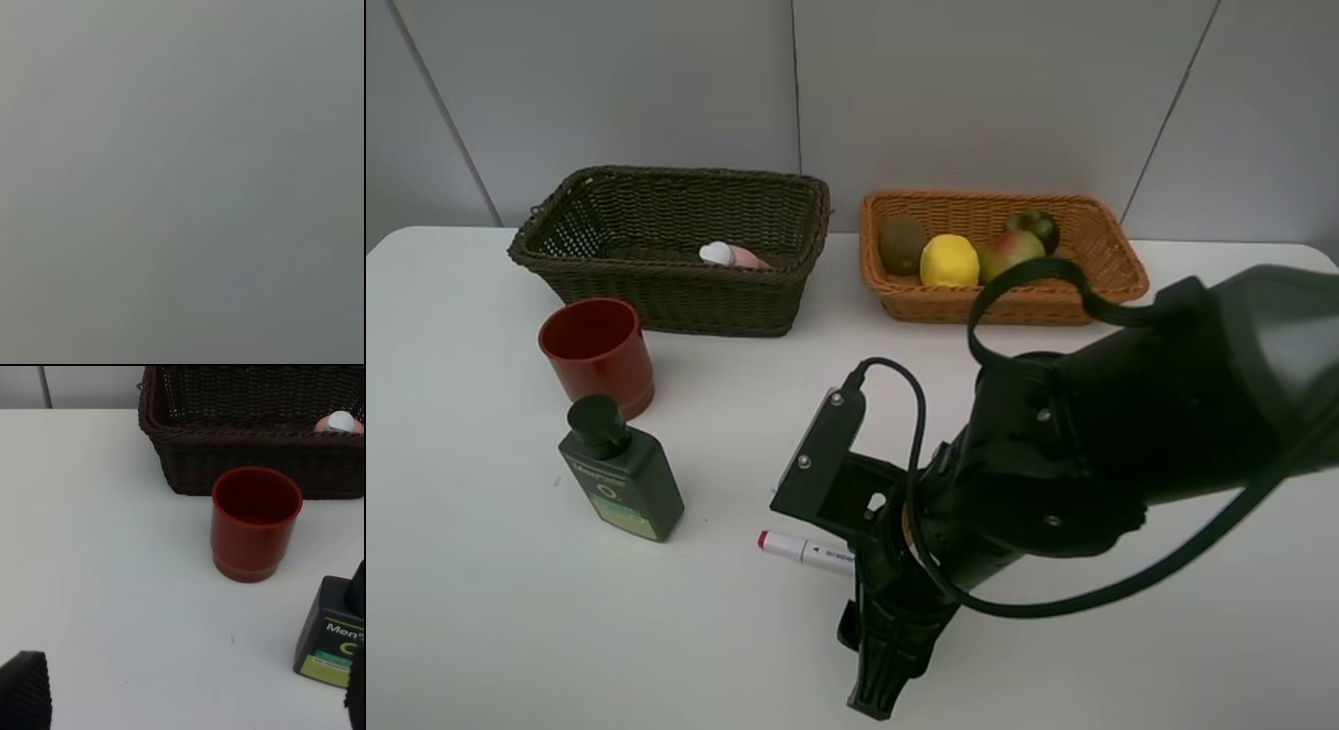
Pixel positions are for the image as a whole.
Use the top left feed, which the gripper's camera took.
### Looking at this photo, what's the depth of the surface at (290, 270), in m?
0.147 metres.

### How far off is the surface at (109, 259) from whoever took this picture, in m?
0.149 metres.

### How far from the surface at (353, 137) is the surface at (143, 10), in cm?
3.1 centimetres.

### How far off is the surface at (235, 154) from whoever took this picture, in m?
0.145 metres.

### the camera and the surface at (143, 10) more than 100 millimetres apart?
Yes.

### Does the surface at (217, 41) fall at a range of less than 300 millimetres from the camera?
Yes.

